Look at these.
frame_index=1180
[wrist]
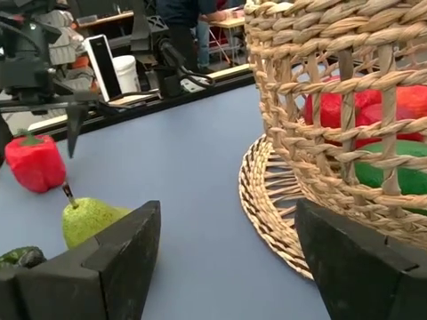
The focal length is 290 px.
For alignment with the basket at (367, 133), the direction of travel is right.
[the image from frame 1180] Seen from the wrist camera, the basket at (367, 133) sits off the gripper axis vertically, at 15 mm up.
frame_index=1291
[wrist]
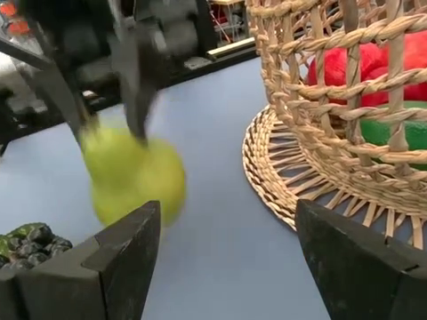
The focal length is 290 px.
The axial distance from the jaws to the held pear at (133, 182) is 94 mm.
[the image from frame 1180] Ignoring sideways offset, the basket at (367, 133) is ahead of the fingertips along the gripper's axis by 55 mm.
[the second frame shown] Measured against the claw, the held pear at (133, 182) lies left.
